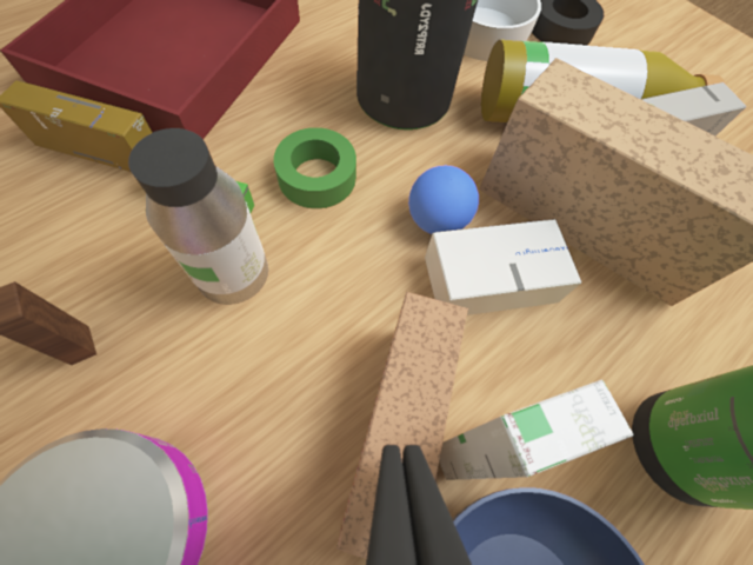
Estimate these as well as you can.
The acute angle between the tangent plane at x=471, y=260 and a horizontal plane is 0°.
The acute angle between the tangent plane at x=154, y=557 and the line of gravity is 90°.
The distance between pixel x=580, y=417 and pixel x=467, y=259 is 12 cm.
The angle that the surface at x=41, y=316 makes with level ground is 90°.
